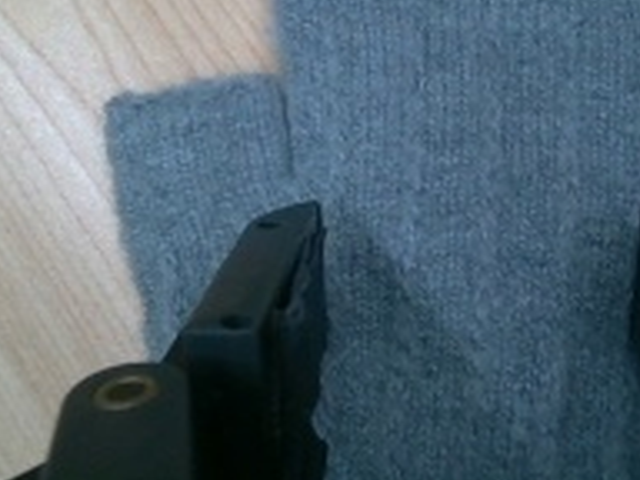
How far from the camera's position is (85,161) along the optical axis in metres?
0.129

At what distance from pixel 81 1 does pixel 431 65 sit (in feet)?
0.210

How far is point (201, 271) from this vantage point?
11.7cm

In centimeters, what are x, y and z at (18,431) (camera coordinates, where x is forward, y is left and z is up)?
(12.5, 4.7, -3.0)

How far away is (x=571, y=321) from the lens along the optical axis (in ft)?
0.308

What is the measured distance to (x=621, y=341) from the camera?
0.291ft

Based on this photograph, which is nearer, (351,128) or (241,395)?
(241,395)

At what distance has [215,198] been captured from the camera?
0.389 ft

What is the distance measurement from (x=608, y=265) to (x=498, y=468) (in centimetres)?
3.3

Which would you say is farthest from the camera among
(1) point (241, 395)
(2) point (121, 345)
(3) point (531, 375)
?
(2) point (121, 345)

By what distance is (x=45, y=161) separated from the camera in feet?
0.427

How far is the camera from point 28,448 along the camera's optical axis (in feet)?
0.408

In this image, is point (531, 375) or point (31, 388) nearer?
point (531, 375)

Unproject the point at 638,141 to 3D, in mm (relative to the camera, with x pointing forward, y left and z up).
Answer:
(106, -49, 15)

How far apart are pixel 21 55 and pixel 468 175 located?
0.267ft

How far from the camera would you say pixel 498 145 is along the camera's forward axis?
109 mm

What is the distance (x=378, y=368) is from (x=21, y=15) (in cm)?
8.9

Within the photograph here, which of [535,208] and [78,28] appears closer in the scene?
[535,208]

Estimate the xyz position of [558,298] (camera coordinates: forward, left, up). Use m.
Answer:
(0.098, -0.033, -0.008)

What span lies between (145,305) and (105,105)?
0.035 metres

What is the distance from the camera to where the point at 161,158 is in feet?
0.399

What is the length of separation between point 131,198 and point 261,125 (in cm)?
2.4

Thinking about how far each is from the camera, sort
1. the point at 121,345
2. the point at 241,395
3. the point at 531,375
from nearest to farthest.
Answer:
the point at 241,395, the point at 531,375, the point at 121,345
